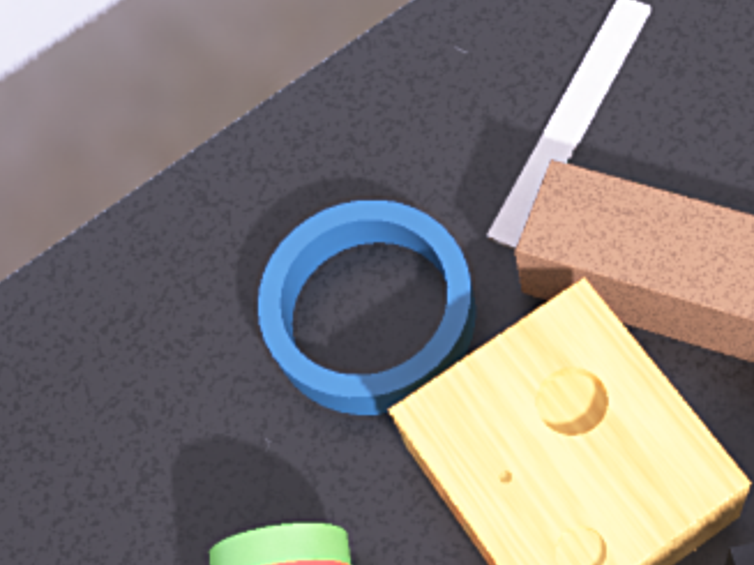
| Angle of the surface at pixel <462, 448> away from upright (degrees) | 90 degrees |
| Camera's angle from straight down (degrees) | 26 degrees |
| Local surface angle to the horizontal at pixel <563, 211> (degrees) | 0 degrees |
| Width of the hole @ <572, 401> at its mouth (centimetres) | 3 centimetres |
